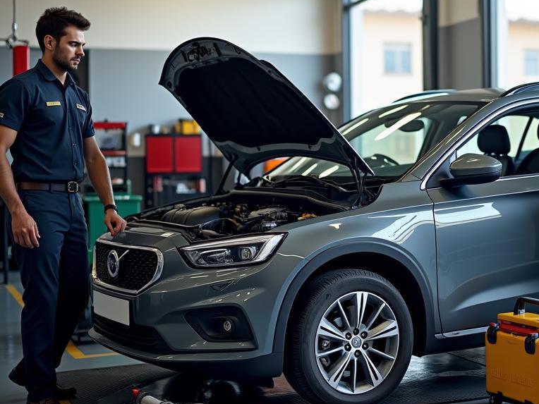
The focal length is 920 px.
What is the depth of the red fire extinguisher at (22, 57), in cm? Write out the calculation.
Endpoints: (19, 43), (20, 73)
True size ≈ 32.8 cm
Apparent size = √((20 - 19)² + (73 - 43)²) = 30 px
Depth = focal length × true size / apparent size = 920 × 32.8 / 30 = 1005.9 cm
